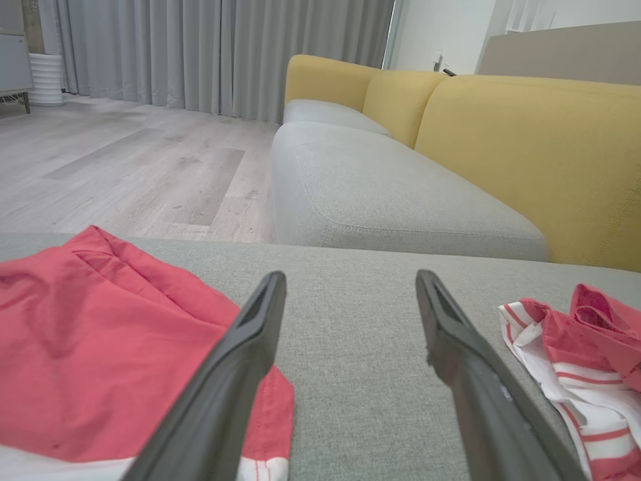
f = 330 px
Find the depth of point <101, 19>. Answer in meters.
Answer: It's 2.95 m away.
What's the z-distance of point <376, 173> from the camera? Answer in meters.
Answer: 0.78 m from the camera.
Tell me the distance from the viewpoint to point <162, 215>. Answer in meters.
Answer: The camera is 1.23 m from point <162, 215>.
What distance is point <172, 195> from the camera at? Answer in meters.
Answer: It's 1.40 m away.
Depth of point <155, 72> from the viewer? Answer in meters.
Answer: That's 3.17 m.
what is distance of point <75, 166> to the camera
Answer in meters.
Answer: Maybe 1.54 m.
Measure the straight-line distance from point <172, 195> to point <376, 173>. Answer in meters.
Answer: Just about 0.97 m.
What's the spatial distance between point <155, 72> and point <162, 215>? Answer in meters.
Answer: ~2.61 m
